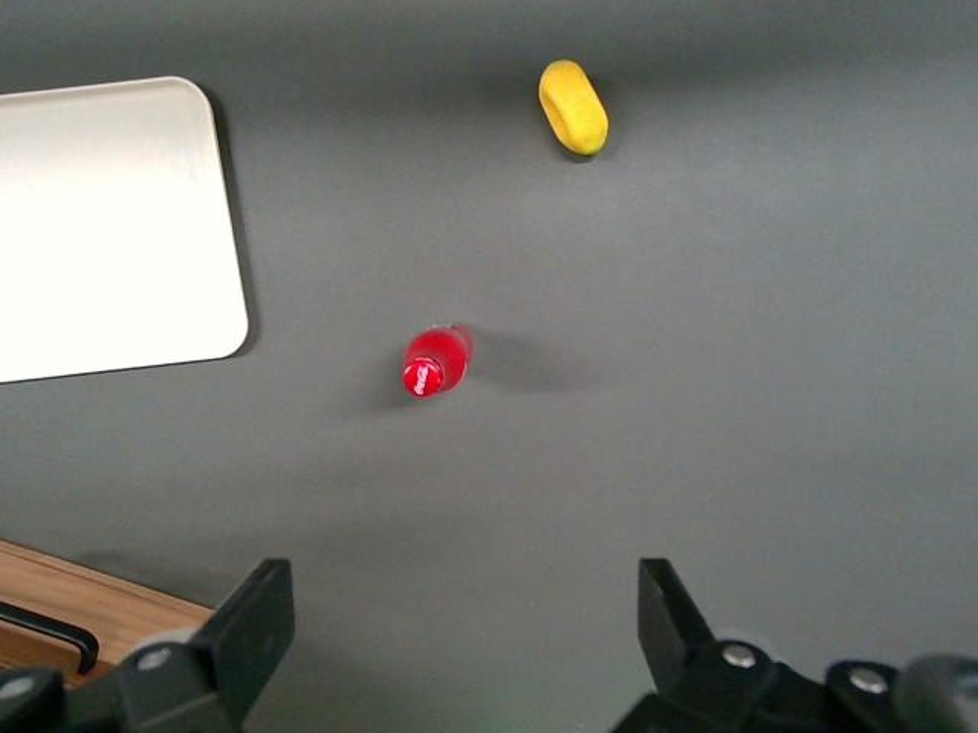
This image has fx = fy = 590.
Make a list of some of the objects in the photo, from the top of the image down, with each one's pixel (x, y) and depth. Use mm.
white tray: [118, 243]; 588 mm
red bottle: [436, 359]; 446 mm
wooden drawer: [118, 613]; 599 mm

